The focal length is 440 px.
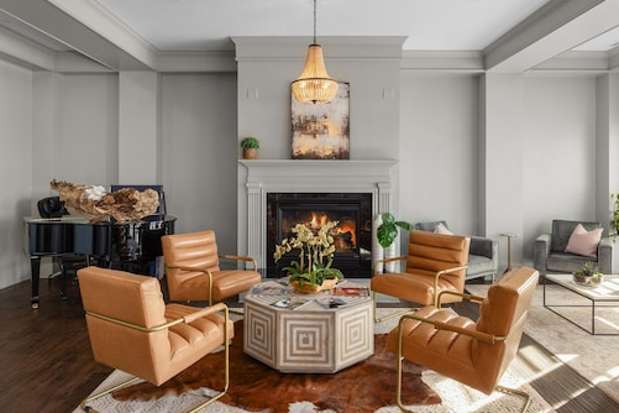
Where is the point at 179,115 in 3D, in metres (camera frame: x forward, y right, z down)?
(6.66, -1.98, -1.39)

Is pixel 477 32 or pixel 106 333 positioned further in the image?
pixel 477 32

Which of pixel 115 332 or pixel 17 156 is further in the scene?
pixel 17 156

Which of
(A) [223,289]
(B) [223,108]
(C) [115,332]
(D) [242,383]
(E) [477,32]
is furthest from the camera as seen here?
(B) [223,108]

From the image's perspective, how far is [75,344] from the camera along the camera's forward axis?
402cm

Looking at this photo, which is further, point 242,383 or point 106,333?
point 242,383

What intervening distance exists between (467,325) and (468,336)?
11.4 inches

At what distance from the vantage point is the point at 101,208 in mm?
4543

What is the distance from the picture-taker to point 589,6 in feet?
12.9

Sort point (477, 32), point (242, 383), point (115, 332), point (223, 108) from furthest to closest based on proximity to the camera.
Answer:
1. point (223, 108)
2. point (477, 32)
3. point (242, 383)
4. point (115, 332)

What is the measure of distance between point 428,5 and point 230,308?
13.1ft

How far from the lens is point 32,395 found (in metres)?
3.11

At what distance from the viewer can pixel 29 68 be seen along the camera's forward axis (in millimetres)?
6264

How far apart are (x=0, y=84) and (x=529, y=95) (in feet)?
24.8

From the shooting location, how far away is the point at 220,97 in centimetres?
663

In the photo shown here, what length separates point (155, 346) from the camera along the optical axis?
2.58m

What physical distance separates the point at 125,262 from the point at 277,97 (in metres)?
2.82

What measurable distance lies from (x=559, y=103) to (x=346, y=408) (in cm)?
596

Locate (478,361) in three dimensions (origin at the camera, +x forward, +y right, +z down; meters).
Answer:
(2.60, 0.99, 0.90)

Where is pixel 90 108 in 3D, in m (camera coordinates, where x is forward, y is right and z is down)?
(6.66, -3.34, -1.51)

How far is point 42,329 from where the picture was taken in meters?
4.40

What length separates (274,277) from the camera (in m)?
5.86

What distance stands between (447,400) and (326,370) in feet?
2.86
